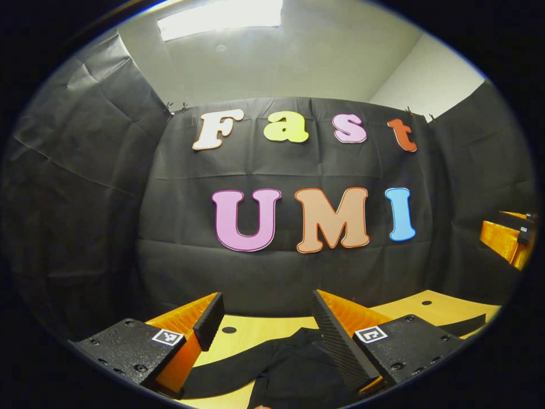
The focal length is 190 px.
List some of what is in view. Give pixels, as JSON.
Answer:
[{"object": "wooden table", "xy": [431, 307]}, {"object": "black garment", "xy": [294, 369]}]

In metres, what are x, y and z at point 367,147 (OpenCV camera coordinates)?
(0.488, -0.328, 0.786)

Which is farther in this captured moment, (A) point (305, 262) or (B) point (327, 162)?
(B) point (327, 162)

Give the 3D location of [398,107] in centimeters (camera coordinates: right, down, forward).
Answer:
(144.5, -124.6, 135.8)

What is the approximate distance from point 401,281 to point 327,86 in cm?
228.3

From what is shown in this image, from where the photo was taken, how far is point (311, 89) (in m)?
1.757

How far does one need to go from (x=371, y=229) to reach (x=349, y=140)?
50.5cm

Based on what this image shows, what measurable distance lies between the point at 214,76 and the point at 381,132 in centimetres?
195.2

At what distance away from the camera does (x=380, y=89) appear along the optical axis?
146.2cm

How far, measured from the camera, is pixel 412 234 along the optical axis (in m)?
0.657

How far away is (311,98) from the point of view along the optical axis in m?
0.904

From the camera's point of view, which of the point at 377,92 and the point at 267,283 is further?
the point at 377,92

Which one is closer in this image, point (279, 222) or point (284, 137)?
point (279, 222)

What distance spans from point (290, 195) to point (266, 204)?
109mm

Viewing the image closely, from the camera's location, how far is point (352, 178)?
0.749m

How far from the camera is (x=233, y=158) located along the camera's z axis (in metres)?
0.818

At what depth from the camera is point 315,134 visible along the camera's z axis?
82.4 centimetres

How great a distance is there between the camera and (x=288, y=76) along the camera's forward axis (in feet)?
5.168
